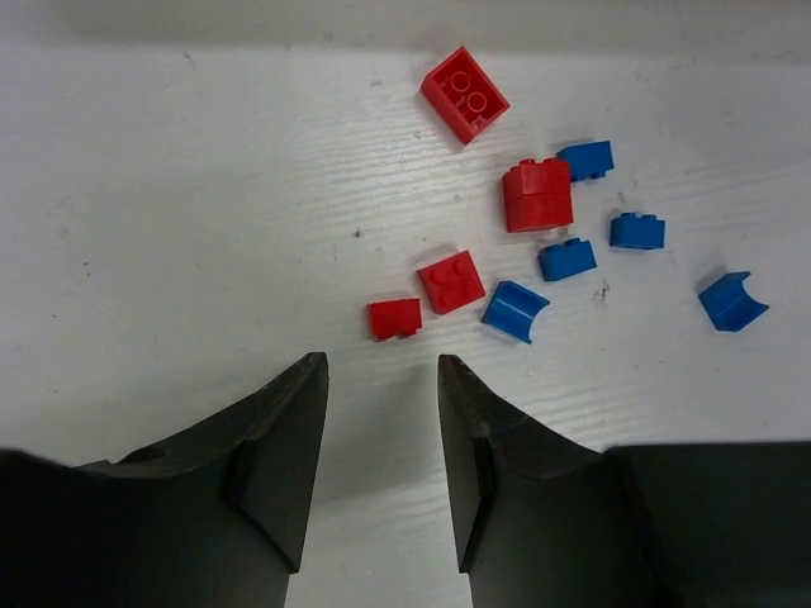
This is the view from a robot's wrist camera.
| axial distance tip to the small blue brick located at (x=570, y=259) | 3.5 centimeters |
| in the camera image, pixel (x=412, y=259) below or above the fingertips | Above |
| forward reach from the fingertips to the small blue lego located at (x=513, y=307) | 2.2 centimeters |
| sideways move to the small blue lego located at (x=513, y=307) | Right: 4.0 centimeters |
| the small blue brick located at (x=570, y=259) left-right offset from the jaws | Right: 6.0 centimeters |
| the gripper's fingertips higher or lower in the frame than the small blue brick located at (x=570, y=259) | Lower |
